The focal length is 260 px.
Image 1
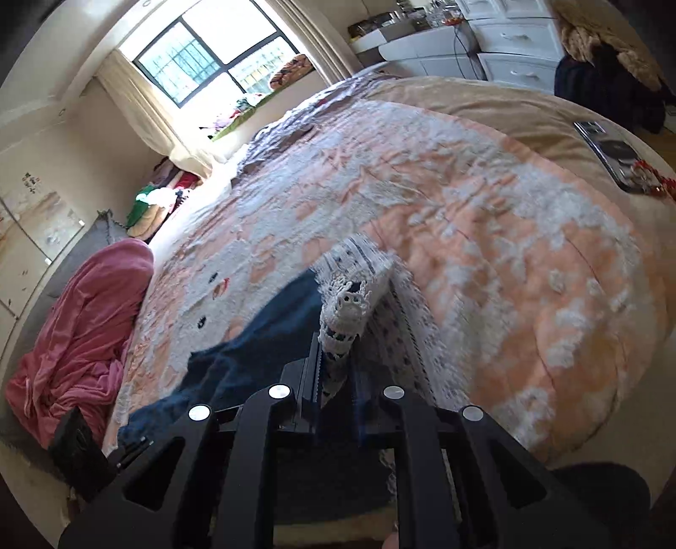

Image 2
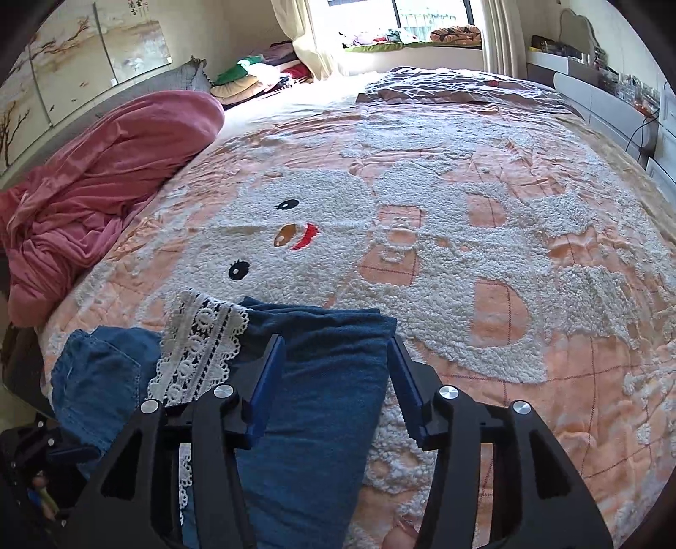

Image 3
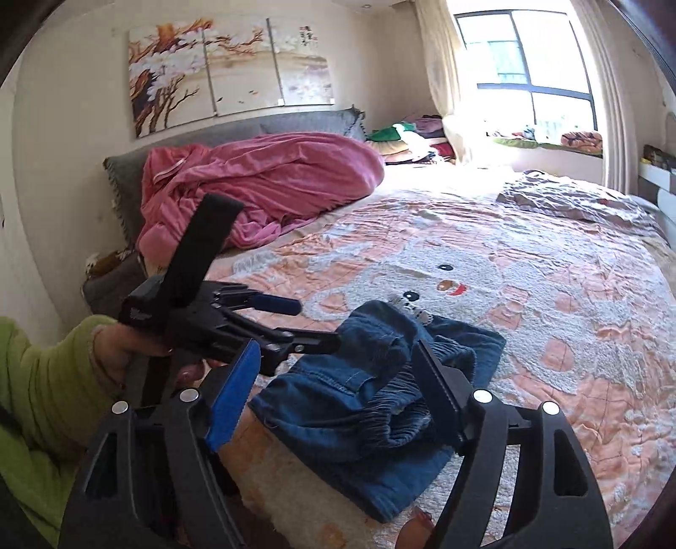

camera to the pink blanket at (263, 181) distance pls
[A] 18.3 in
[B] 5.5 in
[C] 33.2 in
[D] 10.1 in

C

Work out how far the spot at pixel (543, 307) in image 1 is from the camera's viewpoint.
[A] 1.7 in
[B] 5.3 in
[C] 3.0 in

B

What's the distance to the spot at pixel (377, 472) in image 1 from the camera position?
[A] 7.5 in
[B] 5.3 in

B

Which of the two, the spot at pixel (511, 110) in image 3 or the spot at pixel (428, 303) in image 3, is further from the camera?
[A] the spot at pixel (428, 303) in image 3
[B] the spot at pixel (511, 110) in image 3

B

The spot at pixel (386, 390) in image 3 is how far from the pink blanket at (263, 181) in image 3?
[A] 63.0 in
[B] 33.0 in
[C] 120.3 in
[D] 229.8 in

B

